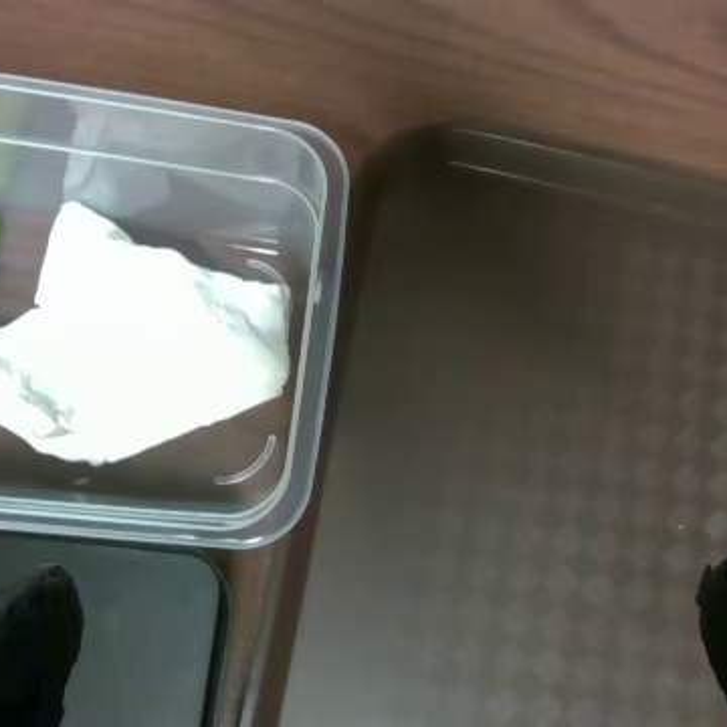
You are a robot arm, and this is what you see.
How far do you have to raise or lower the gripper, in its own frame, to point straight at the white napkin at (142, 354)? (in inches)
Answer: The gripper should go 1.6 inches down.
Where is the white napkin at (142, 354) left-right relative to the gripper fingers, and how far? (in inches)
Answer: That's 4.0 inches left.
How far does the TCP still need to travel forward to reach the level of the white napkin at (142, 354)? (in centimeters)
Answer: That'd be 17.1 centimeters.
